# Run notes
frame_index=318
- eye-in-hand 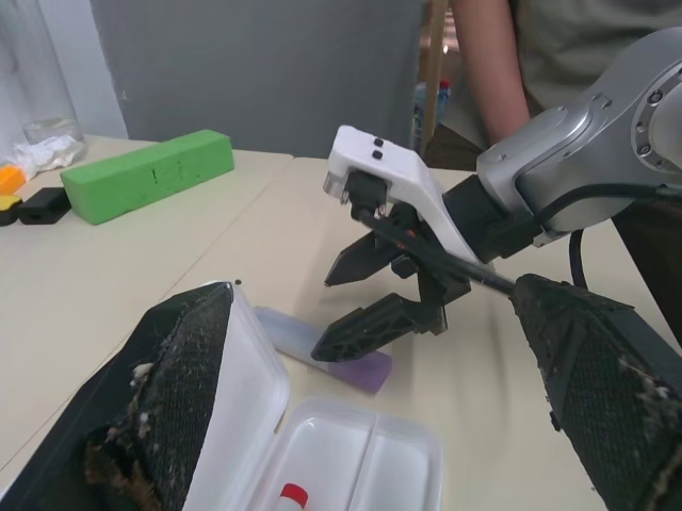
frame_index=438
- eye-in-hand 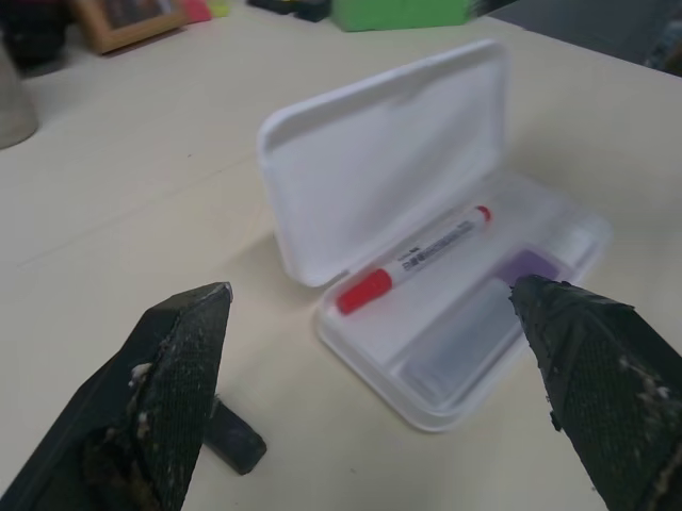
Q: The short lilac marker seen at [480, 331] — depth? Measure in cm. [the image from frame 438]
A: 22.5
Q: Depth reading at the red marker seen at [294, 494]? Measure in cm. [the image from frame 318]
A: 20.9
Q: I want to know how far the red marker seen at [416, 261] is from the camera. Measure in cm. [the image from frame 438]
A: 25.6
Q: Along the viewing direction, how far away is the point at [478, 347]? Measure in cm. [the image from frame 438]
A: 21.8
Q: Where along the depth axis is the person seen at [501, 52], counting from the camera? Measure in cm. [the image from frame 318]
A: 62.7
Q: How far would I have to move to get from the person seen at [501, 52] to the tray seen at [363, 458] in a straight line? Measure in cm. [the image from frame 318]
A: 62.2
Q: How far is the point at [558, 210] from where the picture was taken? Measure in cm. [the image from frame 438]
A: 30.5
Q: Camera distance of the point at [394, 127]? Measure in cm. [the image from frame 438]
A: 23.6
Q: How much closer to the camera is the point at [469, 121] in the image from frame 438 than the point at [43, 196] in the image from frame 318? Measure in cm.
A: 19.3
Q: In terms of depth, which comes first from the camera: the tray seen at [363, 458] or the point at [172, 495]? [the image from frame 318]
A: point at [172, 495]
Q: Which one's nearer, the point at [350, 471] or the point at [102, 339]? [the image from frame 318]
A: point at [350, 471]
